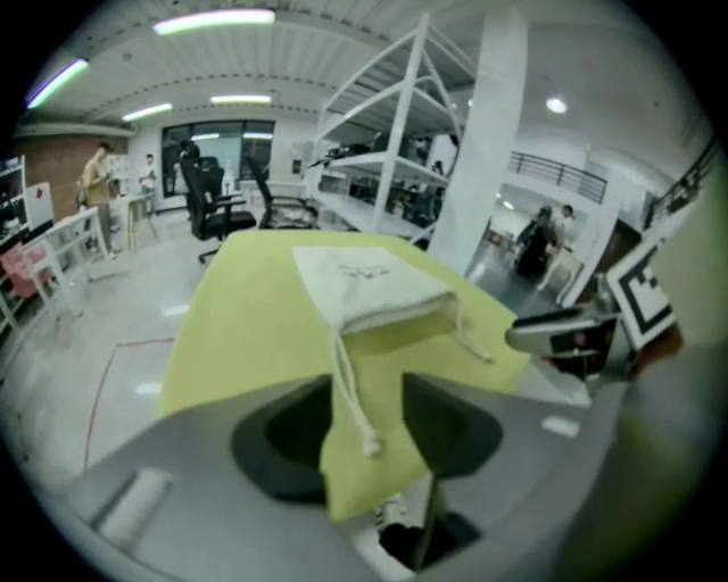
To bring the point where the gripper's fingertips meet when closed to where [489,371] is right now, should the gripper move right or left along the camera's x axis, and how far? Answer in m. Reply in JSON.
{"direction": "right", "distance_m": 0.171}

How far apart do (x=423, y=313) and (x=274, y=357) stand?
214mm

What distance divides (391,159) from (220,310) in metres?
0.918

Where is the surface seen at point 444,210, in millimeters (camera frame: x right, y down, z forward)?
(504, -517, 972)

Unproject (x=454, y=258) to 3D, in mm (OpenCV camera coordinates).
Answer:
(587, -219, 1037)

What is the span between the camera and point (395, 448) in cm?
11.5

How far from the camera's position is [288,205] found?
1003 mm

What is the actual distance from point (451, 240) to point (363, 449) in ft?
3.693

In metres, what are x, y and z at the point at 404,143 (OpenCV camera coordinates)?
(0.254, -0.957, 0.885)

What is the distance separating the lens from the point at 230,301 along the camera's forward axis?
211 mm

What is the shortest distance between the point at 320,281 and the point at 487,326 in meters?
0.327

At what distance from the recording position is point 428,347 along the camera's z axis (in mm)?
223

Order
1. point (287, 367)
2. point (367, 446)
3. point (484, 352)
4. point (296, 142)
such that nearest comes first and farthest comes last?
point (367, 446) < point (287, 367) < point (484, 352) < point (296, 142)

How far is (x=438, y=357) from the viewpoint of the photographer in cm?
21.1

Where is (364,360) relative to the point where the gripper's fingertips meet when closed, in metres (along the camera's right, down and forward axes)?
(-0.008, 0.026, 0.077)

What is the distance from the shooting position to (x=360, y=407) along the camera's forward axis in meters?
0.137

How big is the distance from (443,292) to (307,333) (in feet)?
0.696

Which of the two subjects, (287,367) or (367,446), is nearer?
(367,446)

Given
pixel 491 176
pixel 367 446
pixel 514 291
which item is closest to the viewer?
pixel 367 446

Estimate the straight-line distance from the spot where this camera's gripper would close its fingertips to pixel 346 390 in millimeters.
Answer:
63

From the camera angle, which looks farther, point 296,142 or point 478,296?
point 296,142

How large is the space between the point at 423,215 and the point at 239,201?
1.640m

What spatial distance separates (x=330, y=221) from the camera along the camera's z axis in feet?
9.191

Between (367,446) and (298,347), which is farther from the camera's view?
(298,347)

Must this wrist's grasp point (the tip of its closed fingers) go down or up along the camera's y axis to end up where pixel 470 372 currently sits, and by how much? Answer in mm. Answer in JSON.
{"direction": "down", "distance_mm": 55}

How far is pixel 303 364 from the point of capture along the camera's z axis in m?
0.167

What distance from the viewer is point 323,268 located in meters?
0.320
